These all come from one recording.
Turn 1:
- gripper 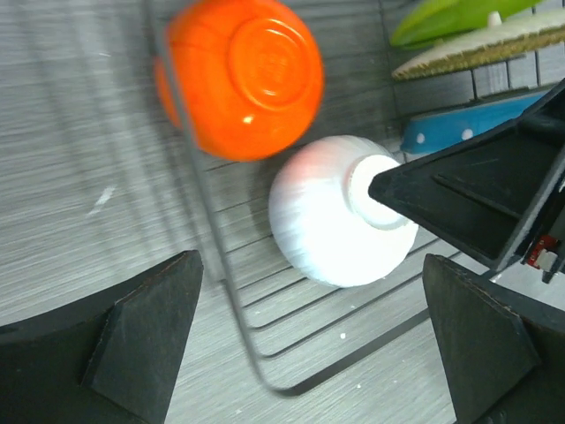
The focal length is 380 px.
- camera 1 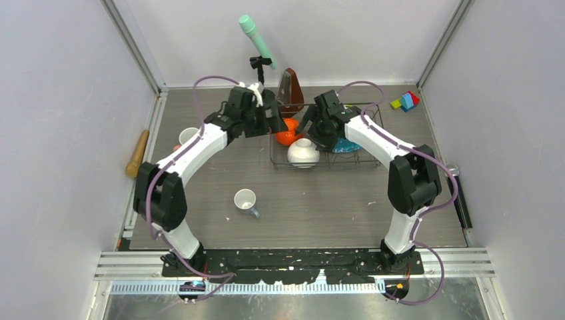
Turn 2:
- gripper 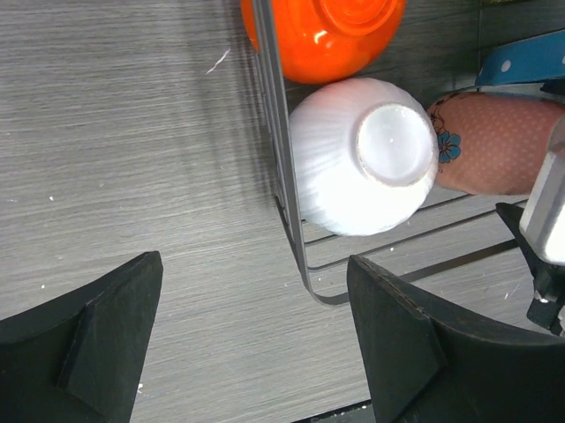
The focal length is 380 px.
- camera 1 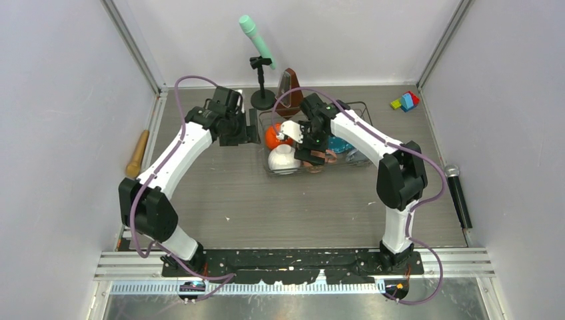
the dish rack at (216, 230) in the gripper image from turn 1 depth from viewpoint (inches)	11.9
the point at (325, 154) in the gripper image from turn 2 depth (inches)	9.4
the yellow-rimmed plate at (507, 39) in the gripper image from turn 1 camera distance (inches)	9.3
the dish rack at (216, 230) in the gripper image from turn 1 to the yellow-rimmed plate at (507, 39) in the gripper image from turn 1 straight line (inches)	9.6
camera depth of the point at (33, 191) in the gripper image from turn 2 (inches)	10.4
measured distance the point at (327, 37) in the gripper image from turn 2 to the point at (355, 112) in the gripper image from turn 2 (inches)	1.9
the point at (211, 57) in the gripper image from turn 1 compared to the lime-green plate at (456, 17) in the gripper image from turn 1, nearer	point at (211, 57) in the gripper image from turn 1
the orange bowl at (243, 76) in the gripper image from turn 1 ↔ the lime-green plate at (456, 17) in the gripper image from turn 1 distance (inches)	6.8
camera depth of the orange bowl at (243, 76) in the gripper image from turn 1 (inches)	8.6
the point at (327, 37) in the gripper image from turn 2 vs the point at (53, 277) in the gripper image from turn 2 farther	point at (53, 277) in the gripper image from turn 2
